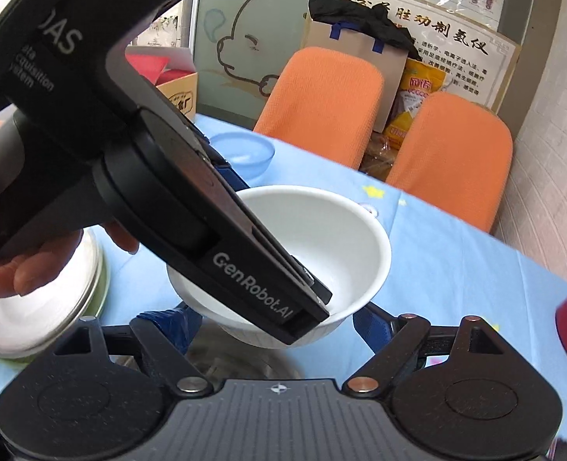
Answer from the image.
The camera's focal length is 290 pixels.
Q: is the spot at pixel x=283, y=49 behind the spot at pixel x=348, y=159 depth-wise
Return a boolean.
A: true
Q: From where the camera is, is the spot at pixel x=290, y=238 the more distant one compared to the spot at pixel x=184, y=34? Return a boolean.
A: false
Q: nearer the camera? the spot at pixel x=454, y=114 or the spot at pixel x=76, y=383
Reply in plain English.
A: The spot at pixel x=76, y=383 is closer to the camera.
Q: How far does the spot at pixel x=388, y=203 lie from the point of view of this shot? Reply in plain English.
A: 438 mm, roughly.
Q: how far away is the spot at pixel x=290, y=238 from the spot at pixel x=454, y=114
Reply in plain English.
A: Straight line: 835 mm.
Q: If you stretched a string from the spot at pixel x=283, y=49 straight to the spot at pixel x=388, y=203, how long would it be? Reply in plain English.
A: My estimate is 1229 mm.
